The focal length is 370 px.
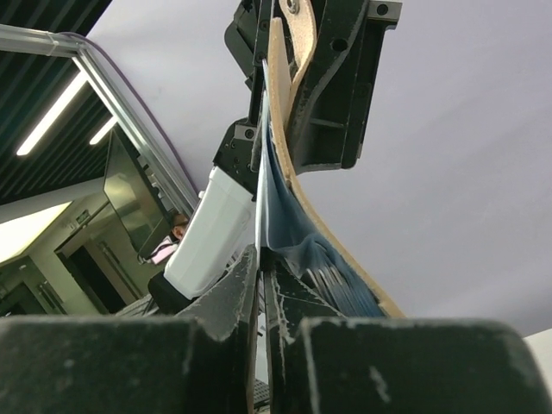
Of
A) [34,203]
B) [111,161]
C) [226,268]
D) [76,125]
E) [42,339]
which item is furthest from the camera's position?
[34,203]

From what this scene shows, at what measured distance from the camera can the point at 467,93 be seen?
1.881 ft

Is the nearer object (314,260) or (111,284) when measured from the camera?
(314,260)

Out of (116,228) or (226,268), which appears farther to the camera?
(116,228)

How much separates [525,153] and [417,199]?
0.552 feet

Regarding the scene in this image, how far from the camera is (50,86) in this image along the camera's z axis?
2713 mm

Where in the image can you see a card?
[260, 207]

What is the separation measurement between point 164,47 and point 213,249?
492 millimetres

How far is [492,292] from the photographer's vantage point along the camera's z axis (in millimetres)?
648

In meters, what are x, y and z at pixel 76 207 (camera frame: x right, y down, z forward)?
(-2.700, 0.006, 4.934)

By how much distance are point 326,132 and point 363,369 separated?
7.33 inches

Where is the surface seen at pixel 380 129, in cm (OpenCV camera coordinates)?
(17.5, -12.9, 62.9)

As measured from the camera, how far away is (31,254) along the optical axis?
4.977 meters

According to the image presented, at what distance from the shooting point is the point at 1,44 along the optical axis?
0.614 meters

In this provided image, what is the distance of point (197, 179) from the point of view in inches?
30.51

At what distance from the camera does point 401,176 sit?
0.641 metres

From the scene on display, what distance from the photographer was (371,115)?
24.71 inches
